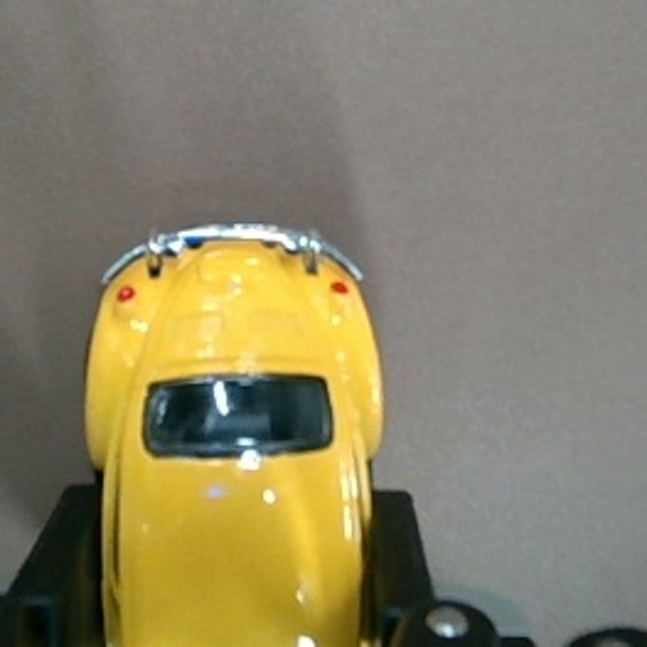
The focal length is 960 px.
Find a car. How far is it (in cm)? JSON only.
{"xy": [232, 355], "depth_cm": 13.8}
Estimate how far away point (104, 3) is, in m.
0.15
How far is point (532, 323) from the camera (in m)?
0.17
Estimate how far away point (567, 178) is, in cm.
16.9
